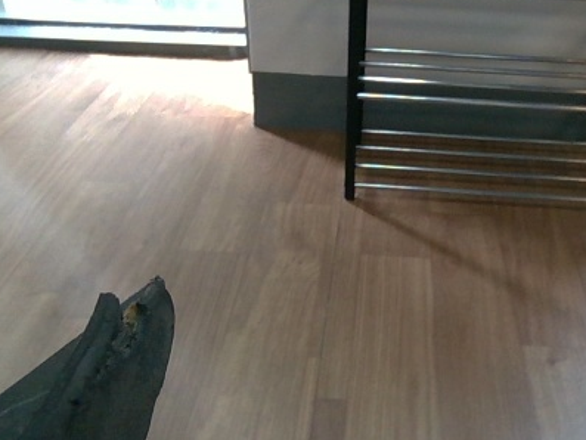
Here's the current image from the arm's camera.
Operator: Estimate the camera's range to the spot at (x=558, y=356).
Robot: 70.2 cm or so.
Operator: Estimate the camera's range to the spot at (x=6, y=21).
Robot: 174.4 cm or so.
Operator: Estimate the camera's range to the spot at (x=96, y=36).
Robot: 159.7 cm or so.
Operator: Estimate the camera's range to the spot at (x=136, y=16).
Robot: 171.1 cm or so.
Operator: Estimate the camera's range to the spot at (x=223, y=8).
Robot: 167.1 cm or so.
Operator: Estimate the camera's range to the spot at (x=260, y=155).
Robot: 110.7 cm or so.
